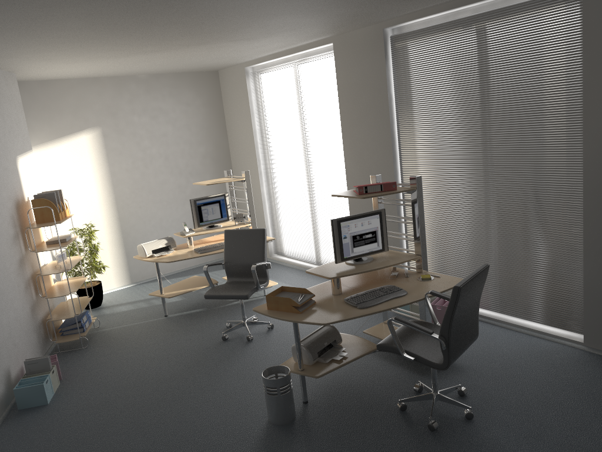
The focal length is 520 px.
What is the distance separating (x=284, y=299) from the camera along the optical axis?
3.93m

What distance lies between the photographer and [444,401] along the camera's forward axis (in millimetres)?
3708

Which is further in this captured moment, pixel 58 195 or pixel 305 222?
pixel 305 222

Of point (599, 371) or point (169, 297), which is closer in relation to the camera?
point (599, 371)

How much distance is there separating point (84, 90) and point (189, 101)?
1.52m

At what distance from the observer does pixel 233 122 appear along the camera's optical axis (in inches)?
322

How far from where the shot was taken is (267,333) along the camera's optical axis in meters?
5.41

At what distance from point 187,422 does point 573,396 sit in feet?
9.27

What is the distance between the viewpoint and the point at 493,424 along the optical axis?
350 centimetres

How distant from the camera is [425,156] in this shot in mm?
5355

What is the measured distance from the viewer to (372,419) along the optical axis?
3717 mm

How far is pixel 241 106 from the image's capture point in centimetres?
789

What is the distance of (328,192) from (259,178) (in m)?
1.56

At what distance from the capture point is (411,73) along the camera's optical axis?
526cm

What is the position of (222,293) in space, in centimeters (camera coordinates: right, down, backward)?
(-78, 67, -518)

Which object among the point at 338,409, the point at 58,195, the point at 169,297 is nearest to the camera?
the point at 338,409

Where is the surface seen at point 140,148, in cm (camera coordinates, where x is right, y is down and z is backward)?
(-235, -113, -761)

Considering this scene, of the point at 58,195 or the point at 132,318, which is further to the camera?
the point at 132,318

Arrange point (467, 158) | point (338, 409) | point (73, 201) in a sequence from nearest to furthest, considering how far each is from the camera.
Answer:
point (338, 409)
point (467, 158)
point (73, 201)

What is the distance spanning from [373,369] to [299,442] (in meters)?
1.10

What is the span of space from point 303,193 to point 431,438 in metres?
4.29

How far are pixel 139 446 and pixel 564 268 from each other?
12.0 feet

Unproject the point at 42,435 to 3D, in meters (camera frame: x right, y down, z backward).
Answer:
(-2.00, 1.62, -4.02)
